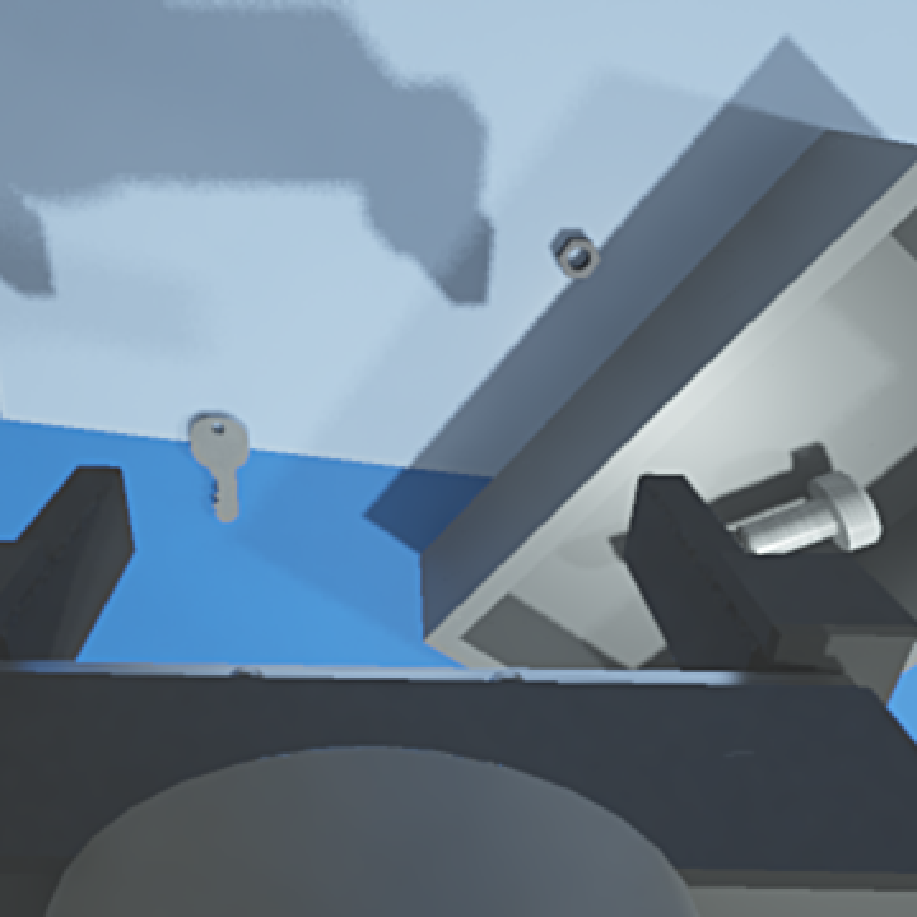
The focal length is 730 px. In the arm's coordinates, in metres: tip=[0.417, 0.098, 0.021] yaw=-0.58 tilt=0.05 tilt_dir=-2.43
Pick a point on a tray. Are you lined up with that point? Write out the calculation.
Tray: at (862, 385)
Spot straight below the gripper: (383, 376)
Gap right in the picture ≈ 0.140 m
Gap up in the picture ≈ 0.001 m
Picture right, in the arm's axes = (cos(yaw), sin(yaw)) = (cos(-0.58), sin(-0.58)) = (0.836, -0.548)
Picture up, in the arm's axes = (-sin(yaw), cos(yaw)) = (0.548, 0.836)
Move = gap right × picture right + gap up × picture up = 0.140 × (0.836, -0.548) + 0.001 × (0.548, 0.836) = (0.118, -0.076) m
Target = tip + move = (0.417, 0.098) + (0.118, -0.076) = (0.535, 0.022) m
Distance to move = √(0.118² + (-0.076)²) = 0.140 m
Lined up (within 0.02 m)? 0.140 ≥ 0.02, so no
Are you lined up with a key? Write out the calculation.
Key: at (222, 457)
Spot straight below the gripper: (383, 376)
Gap right in the picture ≈ -0.050 m
Gap up in the picture ≈ -0.027 m
Picture right, in the arm's axes = (cos(yaw), sin(yaw)) = (cos(-0.58), sin(-0.58)) = (0.836, -0.548)
Picture up, in the arm's axes = (-sin(yaw), cos(yaw)) = (0.548, 0.836)
Move = gap right × picture right + gap up × picture up = -0.050 × (0.836, -0.548) + (-0.027) × (0.548, 0.836) = (-0.057, 0.005) m
Target = tip + move = (0.417, 0.098) + (-0.057, 0.005) = (0.360, 0.103) m
Distance to move = √((-0.057)² + 0.005²) = 0.057 m
Lined up (within 0.02 m)? 0.057 ≥ 0.02, so no
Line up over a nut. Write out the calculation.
Nut: at (584, 266)
Spot straight below the gripper: (383, 376)
Gap right in the picture ≈ 0.054 m
Gap up in the picture ≈ 0.034 m
Picture right, in the arm's axes = (cos(yaw), sin(yaw)) = (cos(-0.58), sin(-0.58)) = (0.836, -0.548)
Picture up, in the arm's axes = (-sin(yaw), cos(yaw)) = (0.548, 0.836)
Move = gap right × picture right + gap up × picture up = 0.054 × (0.836, -0.548) + 0.034 × (0.548, 0.836) = (0.064, -0.001) m
Target = tip + move = (0.417, 0.098) + (0.064, -0.001) = (0.481, 0.097) m
Distance to move = √(0.064² + (-0.001)²) = 0.064 m
Already lined up (within 0.02 m)? 0.064 ≥ 0.02, so no
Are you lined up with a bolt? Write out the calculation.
Bolt: at (816, 518)
Spot straight below the gripper: (383, 376)
Gap right in the picture ≈ 0.128 m
Gap up in the picture ≈ -0.035 m
Picture right, in the arm's axes = (cos(yaw), sin(yaw)) = (cos(-0.58), sin(-0.58)) = (0.836, -0.548)
Picture up, in the arm's axes = (-sin(yaw), cos(yaw)) = (0.548, 0.836)
Move = gap right × picture right + gap up × picture up = 0.128 × (0.836, -0.548) + (-0.035) × (0.548, 0.836) = (0.088, -0.099) m
Target = tip + move = (0.417, 0.098) + (0.088, -0.099) = (0.505, -0.001) m
Distance to move = √(0.088² + (-0.099)²) = 0.132 m
Lined up (within 0.02 m)? 0.132 ≥ 0.02, so no
